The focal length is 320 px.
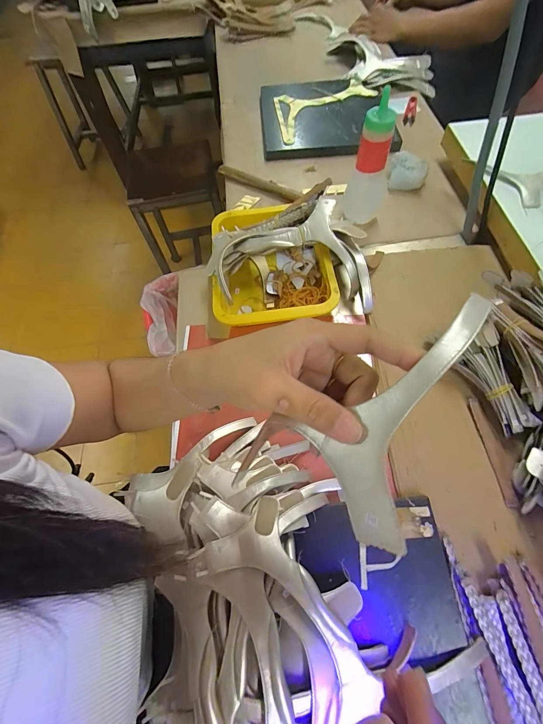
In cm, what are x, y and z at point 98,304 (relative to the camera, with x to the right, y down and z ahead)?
(-83.2, -27.5, 153.9)

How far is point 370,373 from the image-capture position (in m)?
0.193

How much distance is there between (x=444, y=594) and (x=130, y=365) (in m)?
0.406

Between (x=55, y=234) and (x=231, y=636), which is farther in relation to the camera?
(x=55, y=234)

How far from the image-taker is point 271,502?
349mm

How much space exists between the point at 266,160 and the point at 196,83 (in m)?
1.961

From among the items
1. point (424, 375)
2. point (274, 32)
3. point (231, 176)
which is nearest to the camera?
point (424, 375)

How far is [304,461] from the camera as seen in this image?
16.67 inches

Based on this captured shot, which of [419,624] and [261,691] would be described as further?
[419,624]

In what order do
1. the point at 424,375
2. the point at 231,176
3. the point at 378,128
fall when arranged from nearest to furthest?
the point at 424,375
the point at 378,128
the point at 231,176

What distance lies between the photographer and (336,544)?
0.354 metres

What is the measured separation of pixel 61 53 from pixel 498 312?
1.644 metres

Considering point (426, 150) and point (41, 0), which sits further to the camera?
point (41, 0)

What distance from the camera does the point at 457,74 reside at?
37.39 inches

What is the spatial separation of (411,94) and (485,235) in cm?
51.8

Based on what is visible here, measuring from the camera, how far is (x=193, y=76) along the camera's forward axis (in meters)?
2.061

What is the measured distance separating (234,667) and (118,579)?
137 mm

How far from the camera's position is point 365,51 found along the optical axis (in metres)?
0.851

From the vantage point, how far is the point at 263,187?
68.3cm

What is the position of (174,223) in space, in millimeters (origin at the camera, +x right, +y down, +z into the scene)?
(-426, -609, 1406)

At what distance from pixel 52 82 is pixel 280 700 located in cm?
264.2

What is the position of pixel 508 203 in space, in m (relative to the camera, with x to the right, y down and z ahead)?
(0.392, -0.263, 0.529)

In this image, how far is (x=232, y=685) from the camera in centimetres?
26.3
